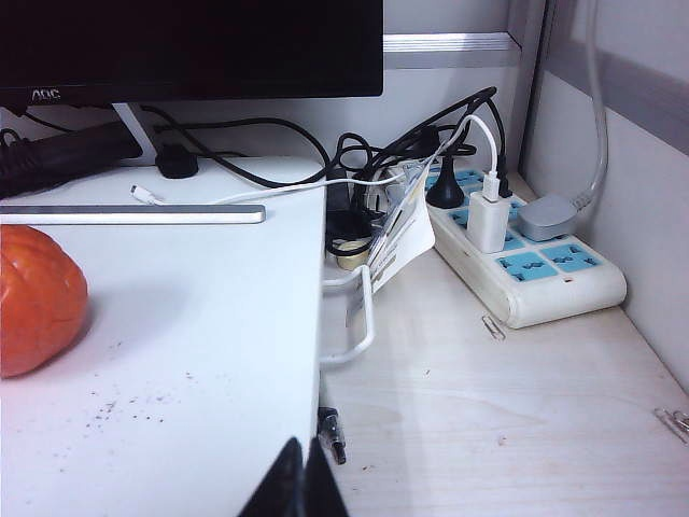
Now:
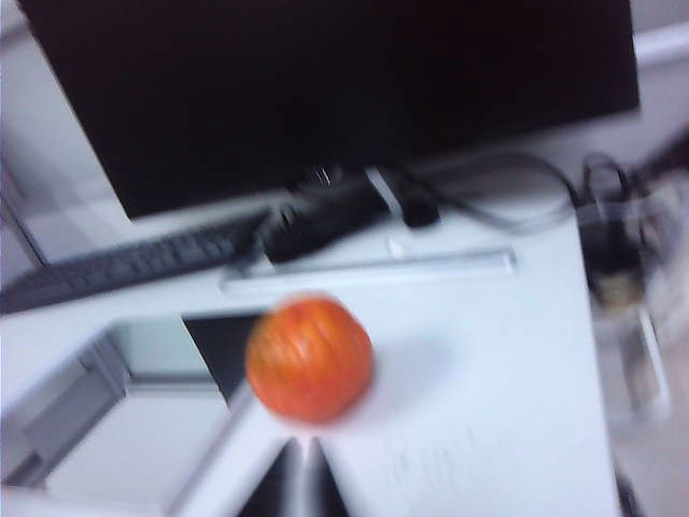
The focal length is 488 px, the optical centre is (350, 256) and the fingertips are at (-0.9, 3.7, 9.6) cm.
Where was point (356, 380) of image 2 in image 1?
[65, 328]
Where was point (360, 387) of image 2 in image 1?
[69, 335]
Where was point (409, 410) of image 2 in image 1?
[124, 357]
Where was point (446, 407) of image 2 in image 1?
[166, 353]
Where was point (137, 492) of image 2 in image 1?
out of view
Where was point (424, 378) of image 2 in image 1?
[148, 325]
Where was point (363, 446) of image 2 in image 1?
[65, 397]
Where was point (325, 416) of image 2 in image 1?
[22, 368]
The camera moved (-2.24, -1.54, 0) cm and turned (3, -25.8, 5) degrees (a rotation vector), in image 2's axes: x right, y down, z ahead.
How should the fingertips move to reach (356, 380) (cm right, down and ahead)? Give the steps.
Match in image 1: (65, 328)
Lens distortion: small
Without the rotation = (65, 328) rotated by (-3, 25.8, -5) degrees = (317, 356)
Parallax in x = 317 − 356 = -39 px
Pixels from centre = 317 − 350 = -33 px
Depth = (focal length × move right − pixels from centre × move ahead) ÷ parallax = (488 × (-2.24) − (-33) × 0) ÷ (-39) = (-1093.12 − 0) ÷ (-39) = -1093.12 ÷ (-39) = 28.0 cm
Right of the camera = (x − centre x) × depth ÷ focal length = (356 − 350) × 28.0 ÷ 488 = 0.3 cm
Down from the camera = (y − centre y) × depth ÷ focal length = (380 − 256) × 28.0 ÷ 488 = 7.1 cm
Offset = (right, down, depth) − fingertips = (0.3, 7.1, 28.0) − (-0.9, 3.7, 9.6) = (1.2, 3.4, 18.4) cm
Between the fingers? no
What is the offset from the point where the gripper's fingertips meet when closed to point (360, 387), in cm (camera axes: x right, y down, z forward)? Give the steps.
Match in image 1: (69, 335)
Lens distortion: small
Without the rotation = (69, 335) rotated by (-3, 25.8, -5) degrees = (321, 362)
Parallax in x = 321 − 360 = -39 px
Pixels from centre = 321 − 350 = -29 px
Depth = (focal length × move right − pixels from centre × move ahead) ÷ parallax = (488 × (-2.24) − (-29) × 0) ÷ (-39) = (-1093.12 − 0) ÷ (-39) = -1093.12 ÷ (-39) = 28.0 cm
Right of the camera = (x − centre x) × depth ÷ focal length = (360 − 350) × 28.0 ÷ 488 = 0.6 cm
Down from the camera = (y − centre y) × depth ÷ focal length = (387 − 256) × 28.0 ÷ 488 = 7.5 cm
Offset = (right, down, depth) − fingertips = (0.6, 7.5, 28.0) − (-0.9, 3.7, 9.6) = (1.5, 3.8, 18.4) cm
Between the fingers? no
